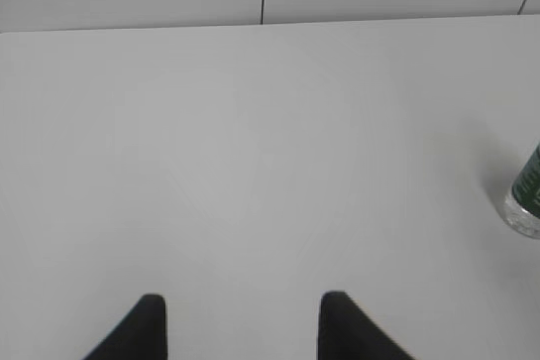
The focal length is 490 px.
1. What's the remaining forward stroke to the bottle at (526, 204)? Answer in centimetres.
That'd be 28.2 cm.
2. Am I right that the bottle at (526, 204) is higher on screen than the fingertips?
Yes.
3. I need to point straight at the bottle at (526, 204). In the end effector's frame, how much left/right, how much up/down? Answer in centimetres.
It's 24.2 cm right and 8.7 cm down in the gripper's frame.
